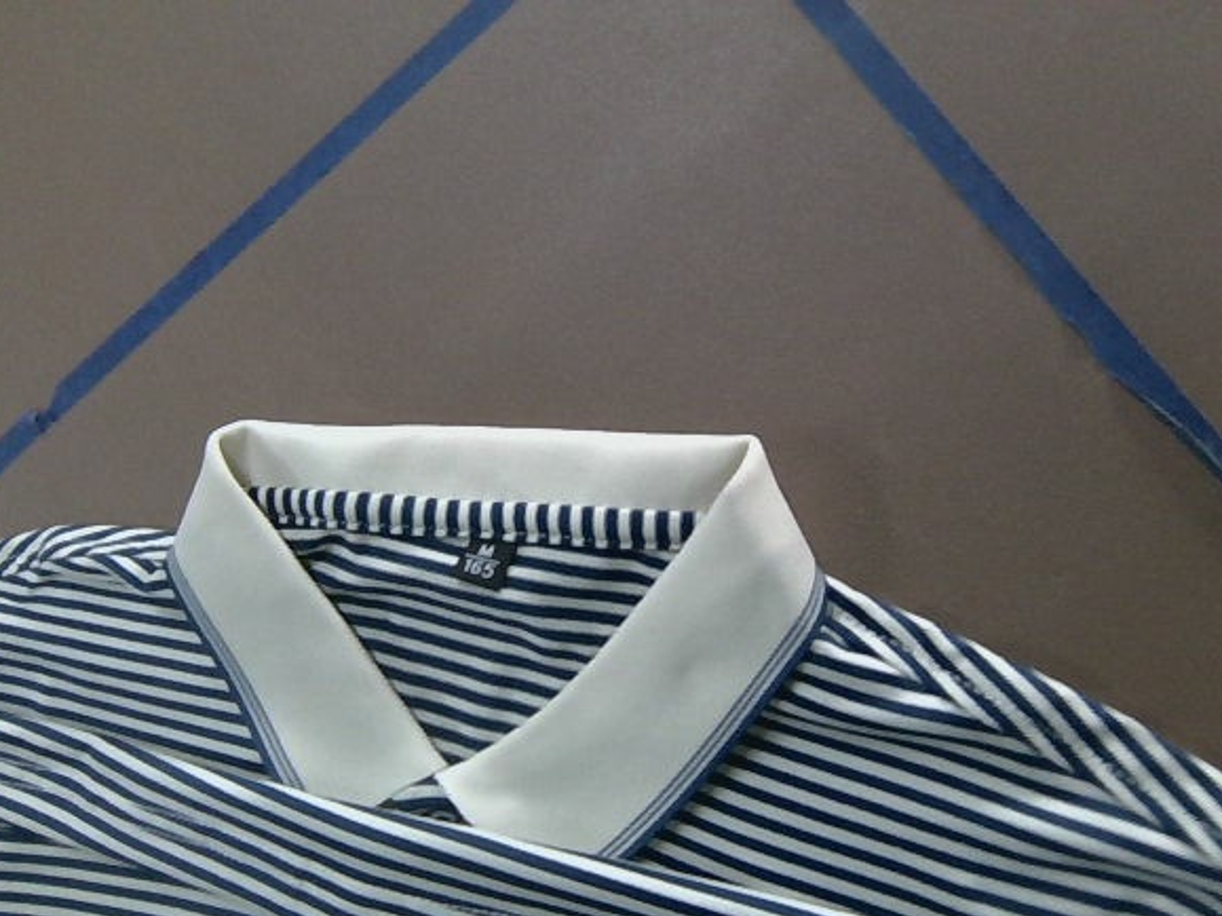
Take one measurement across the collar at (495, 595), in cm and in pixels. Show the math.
Real span: about 10.3 cm
Opposite edges: (487, 828), (502, 429)
Span in pixels = sqrt((502 - 487)^2 + (828 - 429)^2) = 399 px
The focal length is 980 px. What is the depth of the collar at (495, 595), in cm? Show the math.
Depth = focal length * real span / span in pixels = 980 * 10.3 / 399 = 25.3 cm
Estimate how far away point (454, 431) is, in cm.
26.8
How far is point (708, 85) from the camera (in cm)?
26.6
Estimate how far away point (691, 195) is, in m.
0.265
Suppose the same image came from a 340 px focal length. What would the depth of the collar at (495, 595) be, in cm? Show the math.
Depth = focal length * real span / span in pixels = 340 * 10.3 / 399 = 8.8 cm
